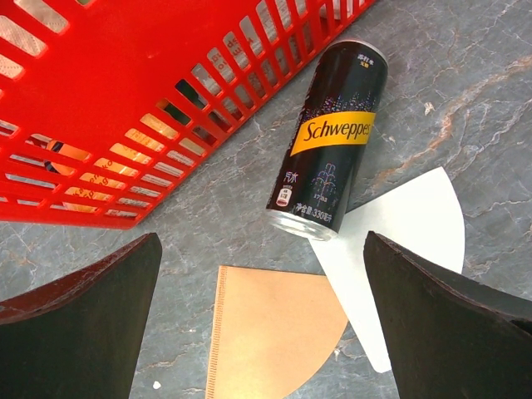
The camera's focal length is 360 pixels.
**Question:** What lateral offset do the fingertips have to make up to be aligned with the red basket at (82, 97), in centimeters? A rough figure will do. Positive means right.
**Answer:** -10

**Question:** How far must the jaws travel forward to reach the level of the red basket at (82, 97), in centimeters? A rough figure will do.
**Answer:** 9

